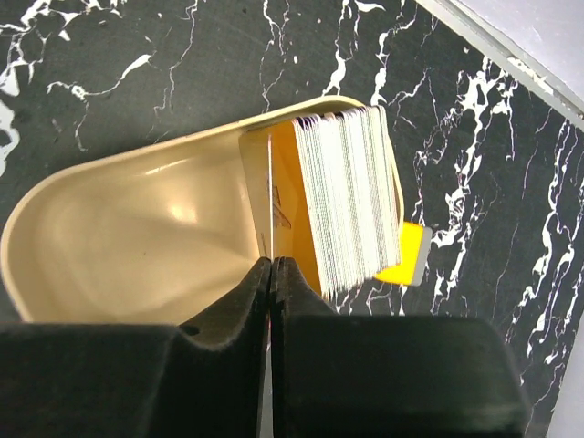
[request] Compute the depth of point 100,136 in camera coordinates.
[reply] Roughly 17.8 cm
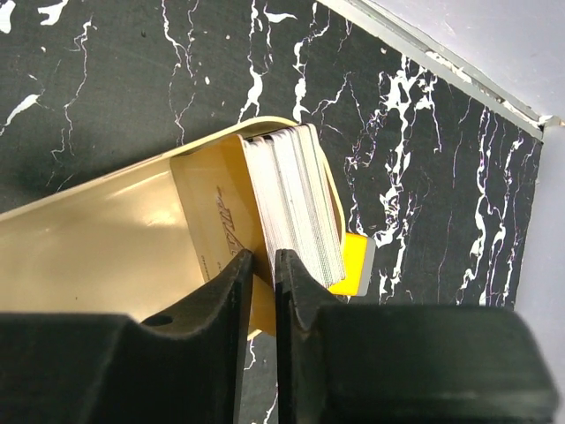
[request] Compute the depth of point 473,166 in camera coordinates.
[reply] Roughly 34.4 cm
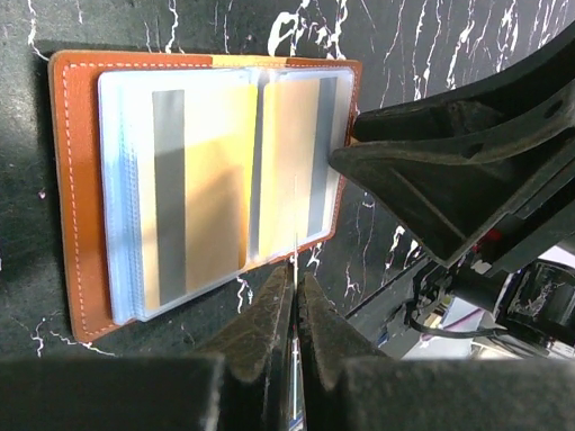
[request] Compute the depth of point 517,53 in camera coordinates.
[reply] Roughly 42.7 cm
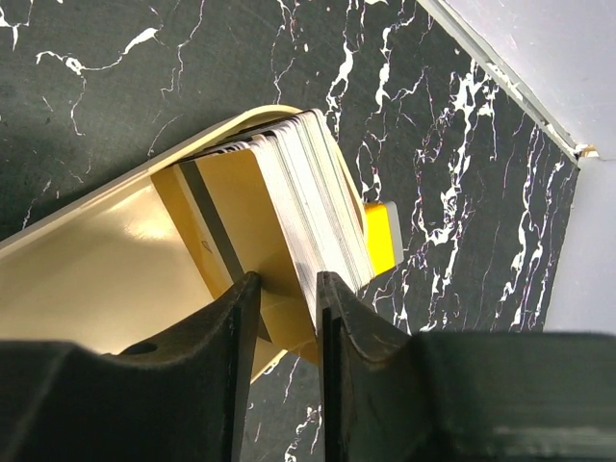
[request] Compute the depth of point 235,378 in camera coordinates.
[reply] Roughly 8.2 cm
